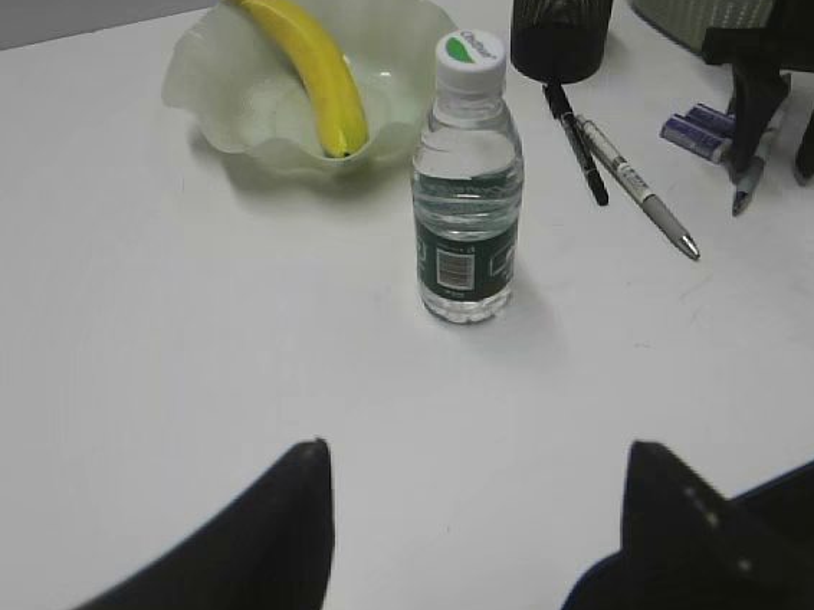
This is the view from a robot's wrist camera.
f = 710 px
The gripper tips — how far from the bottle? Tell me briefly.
Distance from the fingertips to the bottle: 0.241 m.
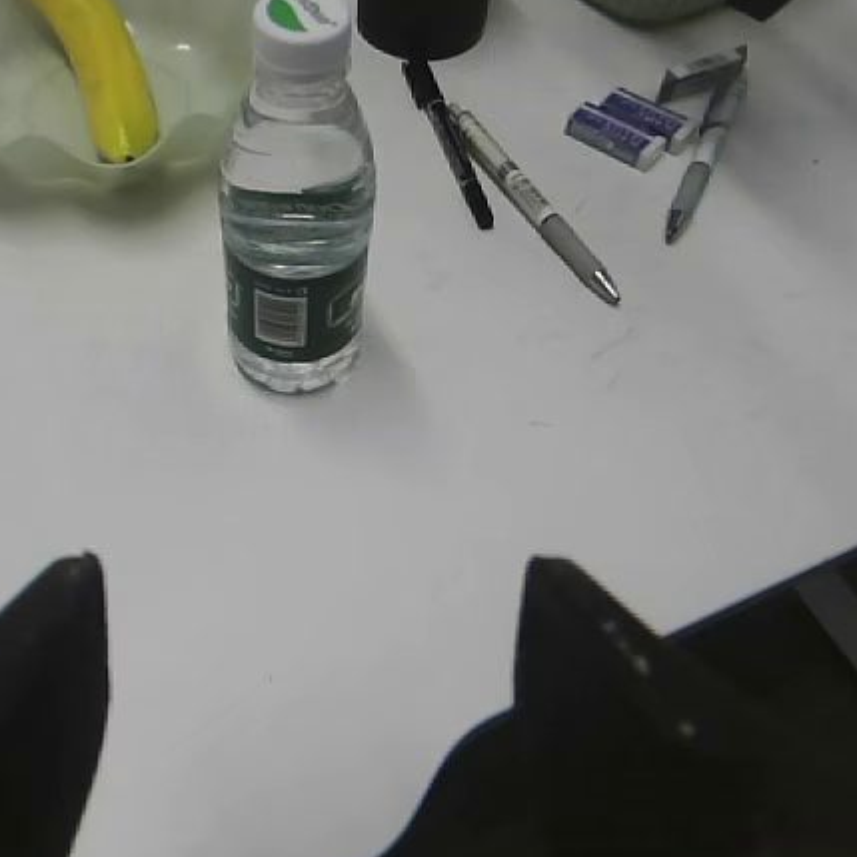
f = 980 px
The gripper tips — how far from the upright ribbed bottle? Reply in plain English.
Distance from the fingertips to the upright ribbed bottle: 0.242 m.
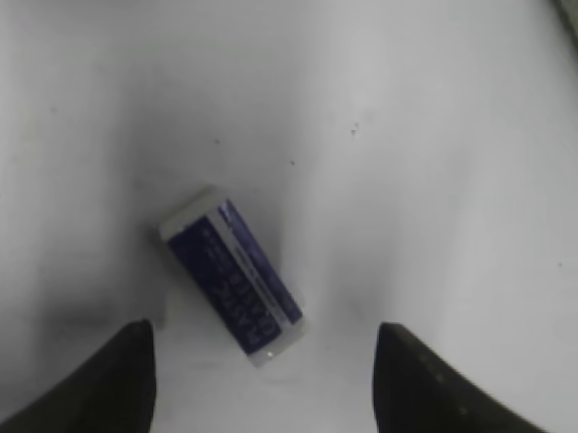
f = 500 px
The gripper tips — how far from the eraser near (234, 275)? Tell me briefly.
Distance from the fingertips to the eraser near (234, 275): 0.027 m.
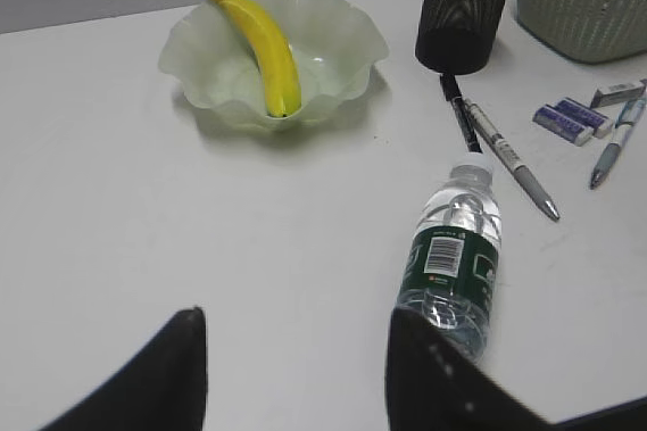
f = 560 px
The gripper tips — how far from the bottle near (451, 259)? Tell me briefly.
Distance from the fingertips to the bottle near (451, 259): 0.260 m.
